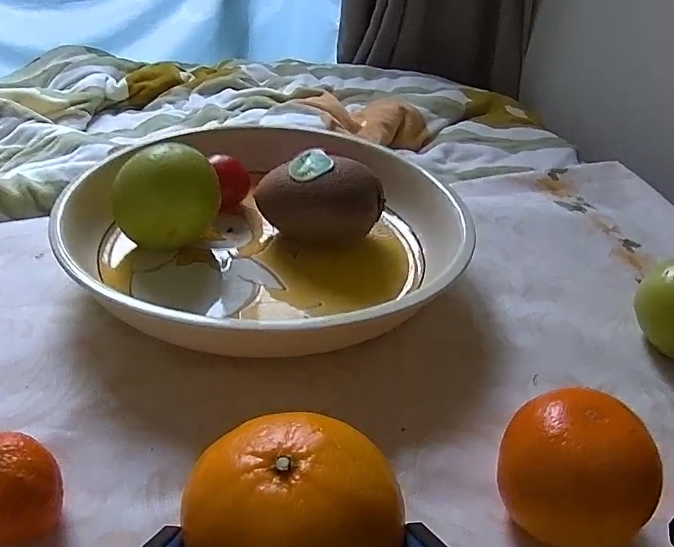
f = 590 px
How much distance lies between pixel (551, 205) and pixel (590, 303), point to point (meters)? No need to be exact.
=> Just about 0.12 meters.
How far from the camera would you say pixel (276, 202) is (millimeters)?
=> Estimated at 279 millimeters.
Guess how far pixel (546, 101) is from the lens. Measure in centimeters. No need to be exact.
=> Looks like 130 centimeters.
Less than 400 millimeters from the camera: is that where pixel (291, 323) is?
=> yes
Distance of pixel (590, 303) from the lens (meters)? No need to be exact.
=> Roughly 0.30 meters.
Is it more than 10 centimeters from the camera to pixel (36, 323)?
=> yes
